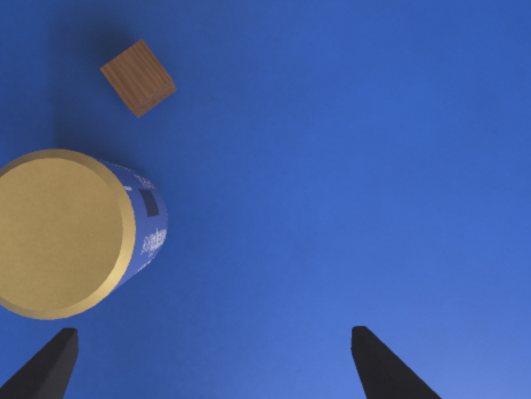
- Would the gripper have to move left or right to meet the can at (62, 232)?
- left
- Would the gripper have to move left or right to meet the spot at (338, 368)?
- right
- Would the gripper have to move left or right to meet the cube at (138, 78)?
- left
